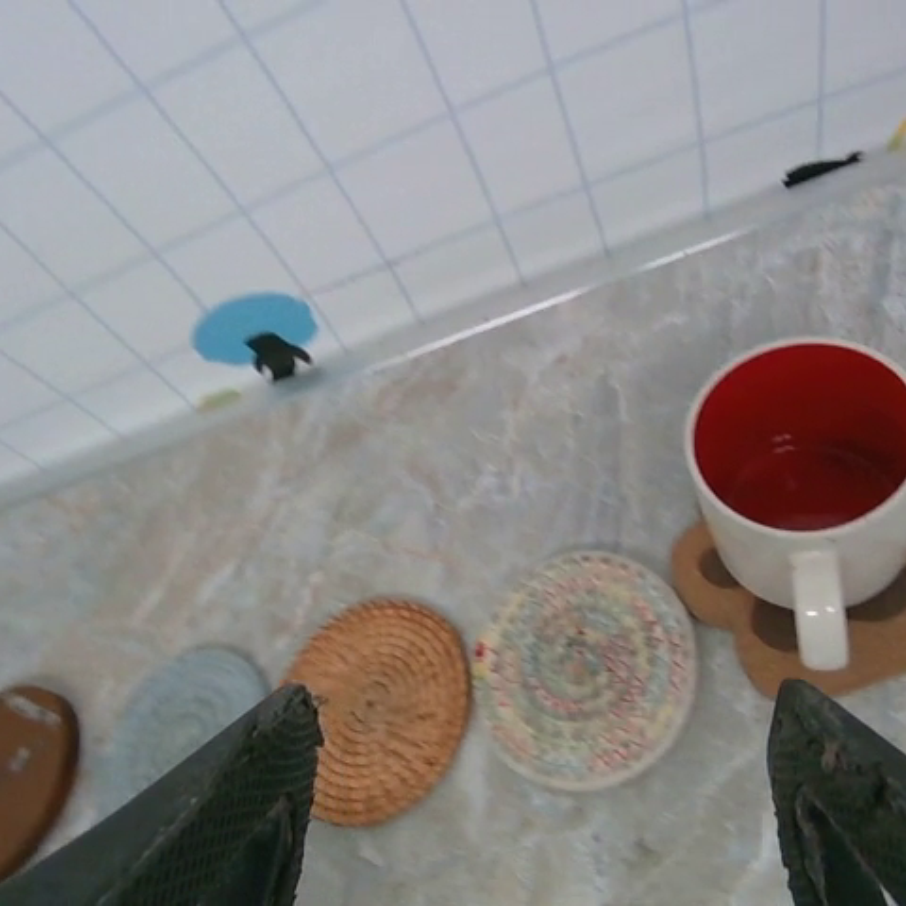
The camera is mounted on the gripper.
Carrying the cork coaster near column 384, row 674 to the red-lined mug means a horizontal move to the right in the frame.
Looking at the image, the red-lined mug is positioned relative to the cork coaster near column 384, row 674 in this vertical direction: up.
